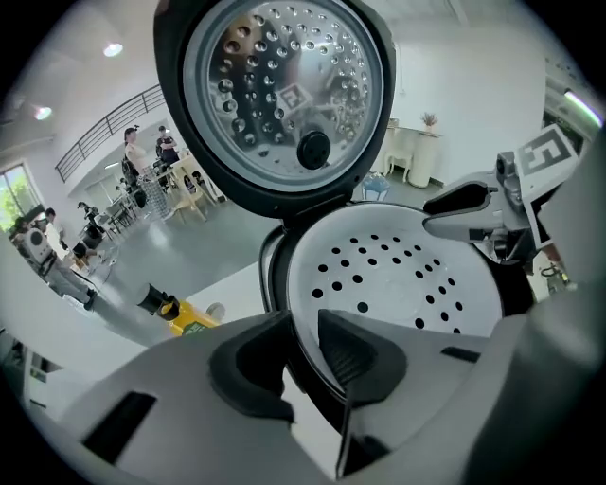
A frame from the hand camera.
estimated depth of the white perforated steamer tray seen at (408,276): 146 millimetres.
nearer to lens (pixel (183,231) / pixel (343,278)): Pixel (343,278).
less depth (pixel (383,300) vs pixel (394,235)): Pixel (383,300).
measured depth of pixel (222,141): 96 millimetres.
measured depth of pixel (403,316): 128 millimetres.
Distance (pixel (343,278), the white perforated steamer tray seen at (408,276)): 83 millimetres.
